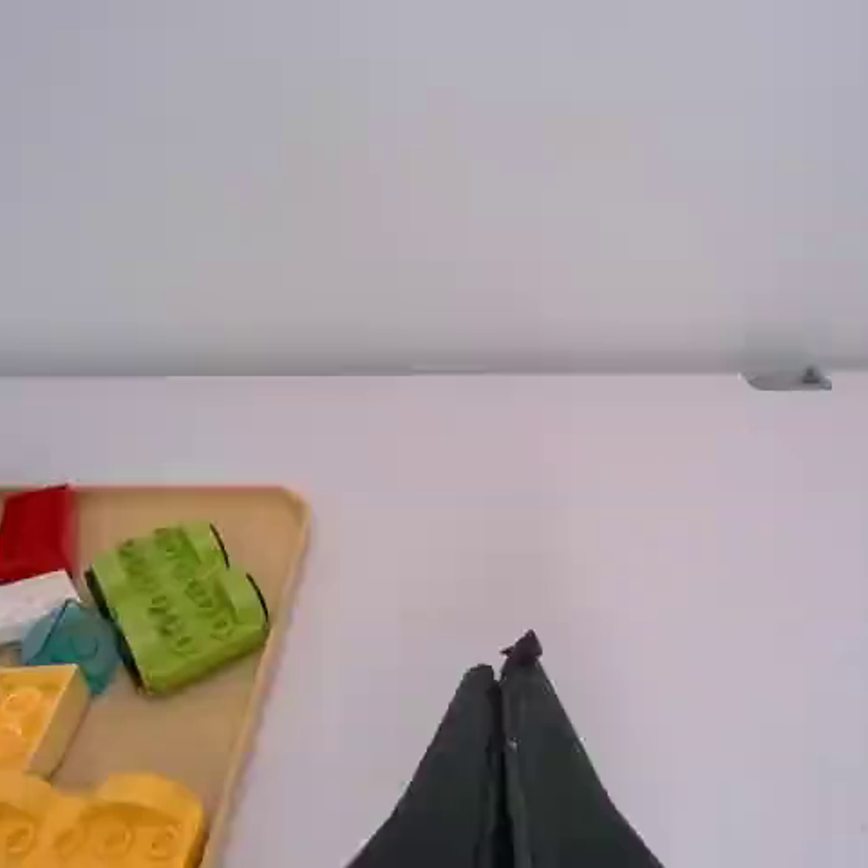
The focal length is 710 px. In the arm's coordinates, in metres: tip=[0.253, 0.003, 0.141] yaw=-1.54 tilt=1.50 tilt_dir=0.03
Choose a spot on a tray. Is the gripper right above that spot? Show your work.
Tray: at (290, 545)
Going straight down, the gripper lands: below the picture
Error right in the picture ≈ -0.117 m
Error up in the picture ≈ 0.247 m
Picture right, in the arm's axes = (cos(yaw), sin(yaw)) = (cos(-1.54), sin(-1.54)) = (0.031, -1.000)
Picture up, in the arm's axes = (-sin(yaw), cos(yaw)) = (1.000, 0.031)
Move = error right × picture right + error up × picture up = -0.117 × (0.031, -1.000) + 0.247 × (1.000, 0.031) = (0.243, 0.125) m
Goal = tip + move = (0.253, 0.003) + (0.243, 0.125) = (0.496, 0.128) m
Length of the move = √(0.243² + 0.125²) = 0.273 m
Lined up (within 0.02 m)? 0.273 ≥ 0.02, so no
